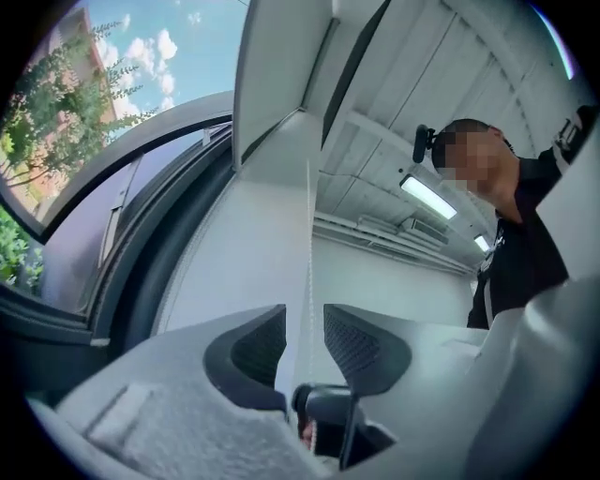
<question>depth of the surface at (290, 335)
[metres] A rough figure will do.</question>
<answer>0.2 m</answer>
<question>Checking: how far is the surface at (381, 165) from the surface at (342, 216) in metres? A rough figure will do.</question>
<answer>1.0 m</answer>
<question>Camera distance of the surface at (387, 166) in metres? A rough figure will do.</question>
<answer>1.5 m</answer>
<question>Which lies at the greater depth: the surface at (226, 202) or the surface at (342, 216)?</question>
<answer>The surface at (342, 216)</answer>
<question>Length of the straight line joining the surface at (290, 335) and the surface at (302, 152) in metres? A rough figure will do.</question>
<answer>0.6 m</answer>
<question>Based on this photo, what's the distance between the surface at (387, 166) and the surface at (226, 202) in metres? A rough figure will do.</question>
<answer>1.9 m</answer>
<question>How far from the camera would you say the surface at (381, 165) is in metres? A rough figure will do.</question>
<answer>1.5 m</answer>
